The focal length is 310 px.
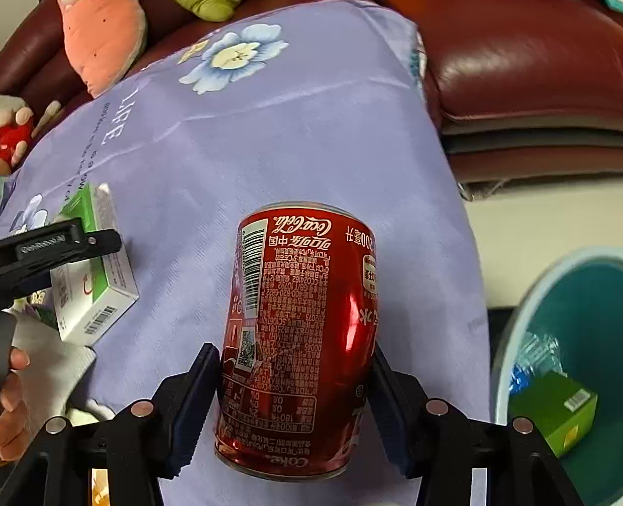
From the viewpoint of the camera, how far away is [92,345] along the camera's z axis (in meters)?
0.195

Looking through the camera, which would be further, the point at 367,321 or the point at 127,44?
the point at 127,44

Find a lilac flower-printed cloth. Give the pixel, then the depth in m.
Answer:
(294, 148), 0.206 m

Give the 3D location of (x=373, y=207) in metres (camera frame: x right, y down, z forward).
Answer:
(0.035, -0.026, 0.172)

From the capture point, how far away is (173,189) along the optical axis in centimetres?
22.9

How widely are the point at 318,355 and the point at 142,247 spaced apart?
18.4cm

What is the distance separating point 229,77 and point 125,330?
0.263m

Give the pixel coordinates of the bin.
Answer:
(596, 375)

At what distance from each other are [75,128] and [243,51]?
332mm

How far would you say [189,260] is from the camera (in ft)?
0.639

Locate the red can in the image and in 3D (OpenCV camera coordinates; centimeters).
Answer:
[299,344], at (-0.4, 2.9, 9.5)

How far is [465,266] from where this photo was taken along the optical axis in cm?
15.3

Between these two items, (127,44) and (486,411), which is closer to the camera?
(486,411)

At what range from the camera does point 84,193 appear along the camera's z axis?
0.758ft

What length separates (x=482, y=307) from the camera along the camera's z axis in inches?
5.78

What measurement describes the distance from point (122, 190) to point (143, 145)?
5.5cm

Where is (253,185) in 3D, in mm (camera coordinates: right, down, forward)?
(-38, -46, 202)

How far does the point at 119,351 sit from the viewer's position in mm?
184

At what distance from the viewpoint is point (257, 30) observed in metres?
0.312
